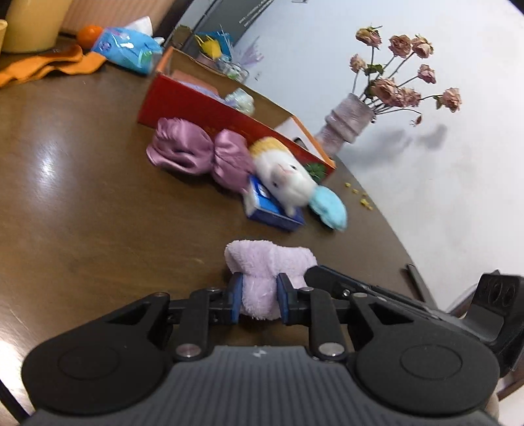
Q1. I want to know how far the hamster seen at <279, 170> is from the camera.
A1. 24.5 centimeters.

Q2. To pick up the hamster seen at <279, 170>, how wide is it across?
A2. 4.6 centimeters.

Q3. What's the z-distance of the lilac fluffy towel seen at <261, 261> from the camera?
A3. 15.0 centimeters.

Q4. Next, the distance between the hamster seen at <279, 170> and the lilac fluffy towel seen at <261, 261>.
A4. 12.2 centimeters.

